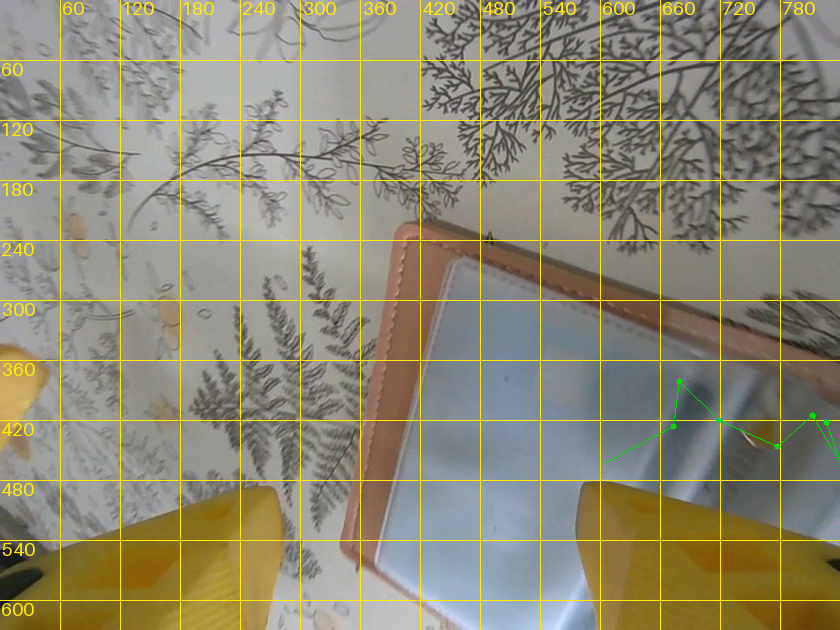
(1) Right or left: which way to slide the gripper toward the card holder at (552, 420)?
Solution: right
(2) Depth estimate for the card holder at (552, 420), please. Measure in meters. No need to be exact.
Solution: 0.10 m
